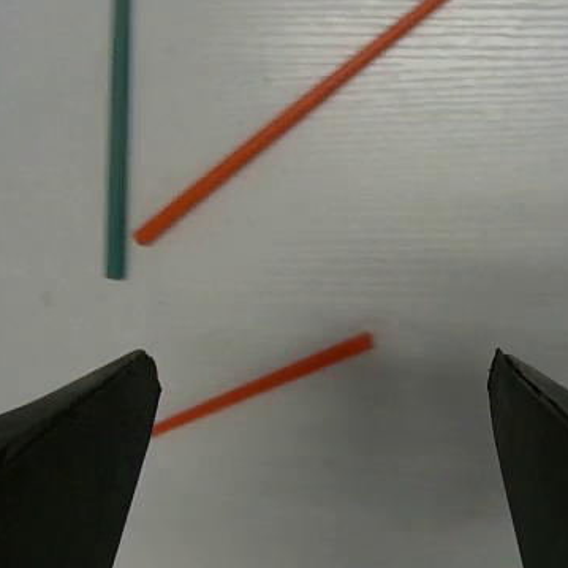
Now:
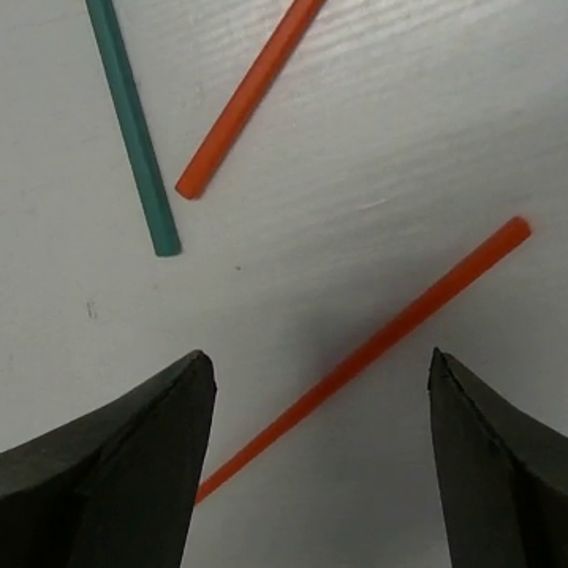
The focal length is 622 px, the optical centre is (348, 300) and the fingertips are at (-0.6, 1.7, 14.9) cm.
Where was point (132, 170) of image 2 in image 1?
[106, 210]
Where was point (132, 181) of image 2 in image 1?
[103, 218]
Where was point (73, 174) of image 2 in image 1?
[64, 198]
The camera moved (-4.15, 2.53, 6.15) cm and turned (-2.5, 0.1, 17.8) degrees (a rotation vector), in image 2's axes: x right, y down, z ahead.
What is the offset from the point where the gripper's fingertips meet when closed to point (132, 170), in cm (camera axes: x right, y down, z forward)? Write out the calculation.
Same point in image 1: (106, 210)
Lens distortion: small
Without the rotation = (106, 210) rotated by (2.5, -0.1, -17.8) degrees = (83, 262)
Disparity in y = 262 - 170 = 92 px
Pixels from centre = 262 - 300 = -38 px
Depth = (focal length · move down - pixels from centre · move ahead) / disparity = (622 · 2.53 - (-38) · 6.15) / 92 = (1573.66 - (-233.7)) / 92 = 1807.36 / 92 = 19.6 cm
Right of the camera = (x - centre x) · depth / focal length = (132 - 348) · 19.6 / 622 = -6.8 cm
Down from the camera = (y - centre y) · depth / focal length = (170 - 300) · 19.6 / 622 = -4.1 cm
Offset = (right, down, depth) - fingertips = (-6.8, -4.1, 19.6) - (-0.6, 1.7, 14.9) = (-6.2, -5.8, 4.7) cm
Between the fingers? no
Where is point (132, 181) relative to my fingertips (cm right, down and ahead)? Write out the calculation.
Same point in image 1: (103, 218)
Lens distortion: small
Without the rotation = (103, 218) rotated by (2.5, -0.1, -17.8) degrees = (83, 270)
Disparity in y = 270 - 181 = 89 px
Pixels from centre = 270 - 300 = -30 px
Depth = (focal length · move down - pixels from centre · move ahead) / disparity = (622 · 2.53 - (-30) · 6.15) / 89 = (1573.66 - (-184.5)) / 89 = 1758.16 / 89 = 19.8 cm
Right of the camera = (x - centre x) · depth / focal length = (132 - 348) · 19.8 / 622 = -6.9 cm
Down from the camera = (y - centre y) · depth / focal length = (181 - 300) · 19.8 / 622 = -3.8 cm
Offset = (right, down, depth) - fingertips = (-6.9, -3.8, 19.8) - (-0.6, 1.7, 14.9) = (-6.3, -5.5, 4.9) cm
Between the fingers? no
